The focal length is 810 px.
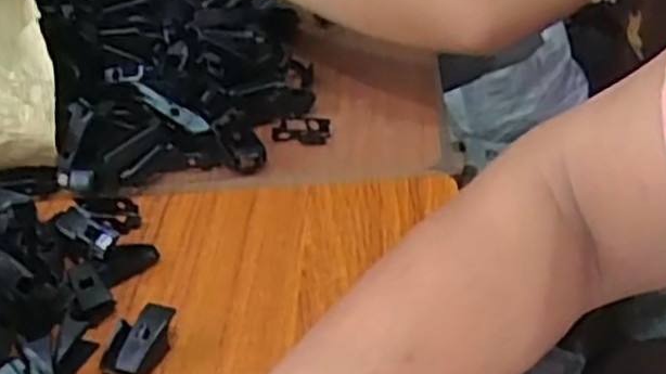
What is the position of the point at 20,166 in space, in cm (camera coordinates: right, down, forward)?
(-22.1, -1.5, 56.4)

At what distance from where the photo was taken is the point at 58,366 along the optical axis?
39.9 centimetres

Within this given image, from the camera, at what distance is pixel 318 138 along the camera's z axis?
571mm

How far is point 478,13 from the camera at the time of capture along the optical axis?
0.56 metres

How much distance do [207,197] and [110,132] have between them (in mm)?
94

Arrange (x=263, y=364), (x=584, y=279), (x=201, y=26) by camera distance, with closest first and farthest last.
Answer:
1. (x=584, y=279)
2. (x=263, y=364)
3. (x=201, y=26)

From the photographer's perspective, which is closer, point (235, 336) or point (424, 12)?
point (235, 336)

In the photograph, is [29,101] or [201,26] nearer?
[29,101]

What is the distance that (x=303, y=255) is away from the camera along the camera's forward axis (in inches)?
18.50

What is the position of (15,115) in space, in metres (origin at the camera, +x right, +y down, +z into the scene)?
(-0.214, -0.048, 0.539)

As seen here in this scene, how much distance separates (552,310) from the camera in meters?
0.34

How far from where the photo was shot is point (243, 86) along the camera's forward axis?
611mm

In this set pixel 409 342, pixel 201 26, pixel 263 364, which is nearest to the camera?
pixel 409 342

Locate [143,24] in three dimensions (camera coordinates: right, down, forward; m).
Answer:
(-0.150, -0.129, 0.640)

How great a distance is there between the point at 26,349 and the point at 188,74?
25.3 cm

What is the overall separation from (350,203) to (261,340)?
12.0 cm

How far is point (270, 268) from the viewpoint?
46.5 centimetres

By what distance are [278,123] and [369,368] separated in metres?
0.32

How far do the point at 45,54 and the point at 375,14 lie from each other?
0.24 m

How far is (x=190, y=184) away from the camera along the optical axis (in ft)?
1.79

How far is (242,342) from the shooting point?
16.43 inches

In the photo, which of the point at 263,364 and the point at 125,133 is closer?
the point at 263,364

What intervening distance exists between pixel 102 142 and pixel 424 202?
228mm
